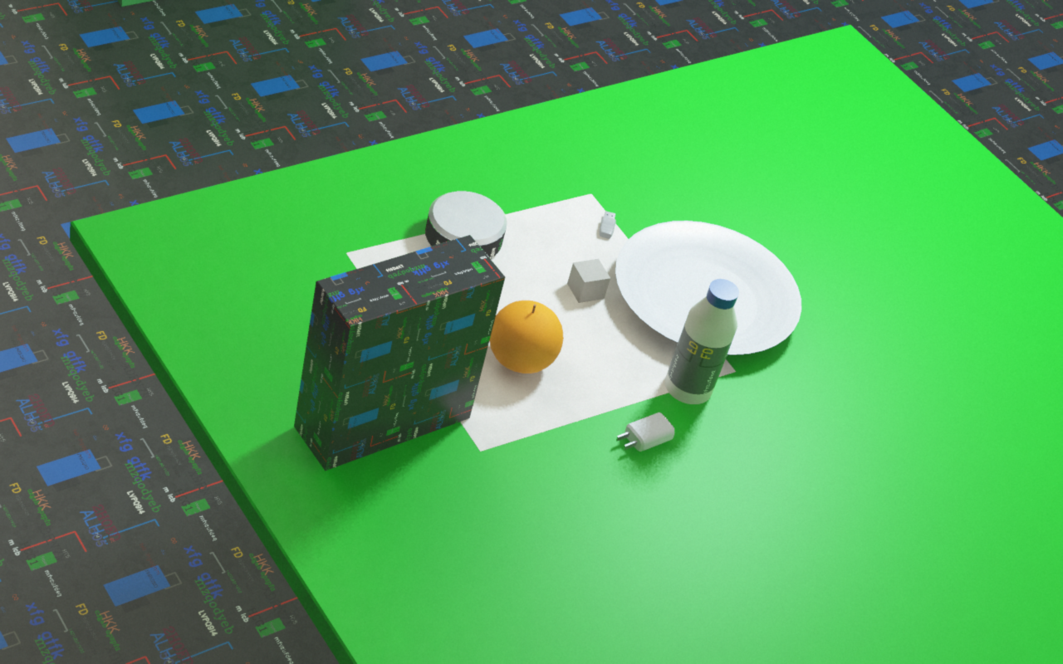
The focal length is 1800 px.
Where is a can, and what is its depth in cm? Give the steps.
Position in the image: (466, 220)
Edges: (429, 214), (505, 230)
Size in pixels = √((505 - 429)² + (230 - 214)²) = 78 px
Real size ≈ 8.3 cm
Distance = focal length · real size / size in pixels = 1800 · 8.3 / 78 = 191.5 cm
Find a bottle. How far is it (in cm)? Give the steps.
Position in the image: (703, 344)
Edges: (681, 332), (728, 349)
Size in pixels = √((728 - 681)² + (349 - 332)²) = 50 px
Real size ≈ 5.0 cm
Distance = focal length · real size / size in pixels = 1800 · 5.0 / 50 = 180.0 cm
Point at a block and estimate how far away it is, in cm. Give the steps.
Position in the image: (588, 280)
Edges: (567, 284), (609, 277)
Size in pixels = √((609 - 567)² + (284 - 277)²) = 43 px
Real size ≈ 4.6 cm
Distance = focal length · real size / size in pixels = 1800 · 4.6 / 43 = 192.6 cm
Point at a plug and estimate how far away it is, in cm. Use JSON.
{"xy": [648, 432], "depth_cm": 177.7}
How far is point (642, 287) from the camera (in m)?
1.94
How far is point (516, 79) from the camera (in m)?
3.62
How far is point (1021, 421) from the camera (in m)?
1.92
